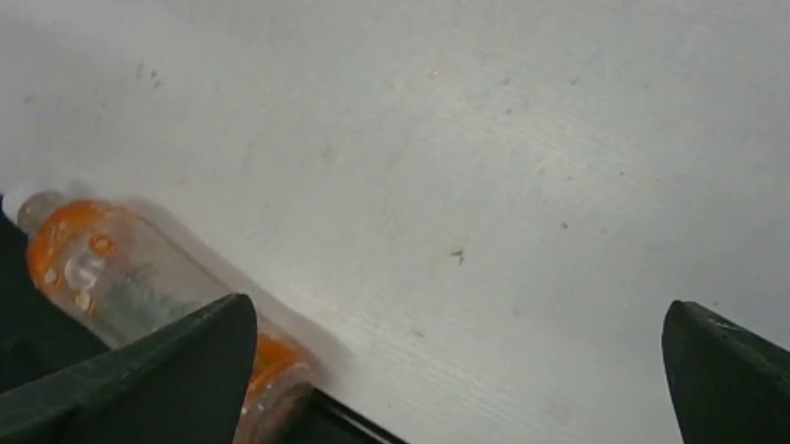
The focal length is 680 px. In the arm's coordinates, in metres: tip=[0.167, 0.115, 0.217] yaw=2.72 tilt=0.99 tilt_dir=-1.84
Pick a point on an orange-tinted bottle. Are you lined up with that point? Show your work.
Orange-tinted bottle: at (101, 261)
Where the gripper would land if lowered straight down: (555, 305)
Offset right in the picture ~ -0.240 m
Offset up in the picture ~ 0.023 m
Picture right, in the arm's axes = (cos(yaw), sin(yaw)) = (cos(2.72), sin(2.72)) = (-0.912, 0.409)
Picture up, in the arm's axes = (-sin(yaw), cos(yaw)) = (-0.409, -0.912)
Move = offset right * picture right + offset up * picture up = -0.240 * (-0.912, 0.409) + 0.023 * (-0.409, -0.912) = (0.209, -0.119) m
New position = tip + move = (0.167, 0.115) + (0.209, -0.119) = (0.376, -0.004) m
Distance to move = sqrt(0.209**2 + (-0.119)**2) = 0.241 m
Lined up (within 0.02 m)? 0.241 >= 0.02, so no
